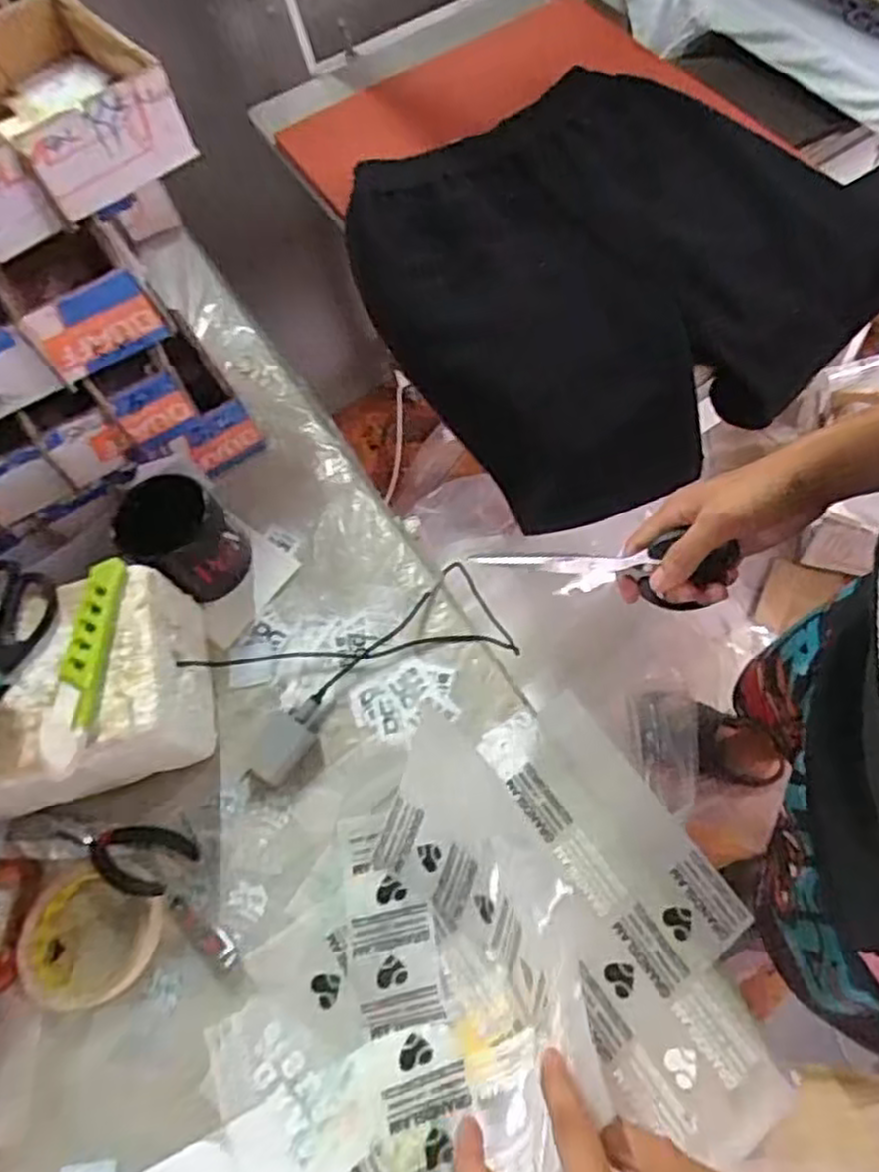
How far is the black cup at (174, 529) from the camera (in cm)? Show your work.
Opposite edges: (123, 496), (248, 573)
True size ~ 13.0 cm
Size in pixels = sqrt((248 - 123)**2 + (573 - 496)**2) = 147 px
Focal length ~ 750 px
Depth = focal length * true size / size in pixels = 750 * 13.0 / 147 = 66.3 cm
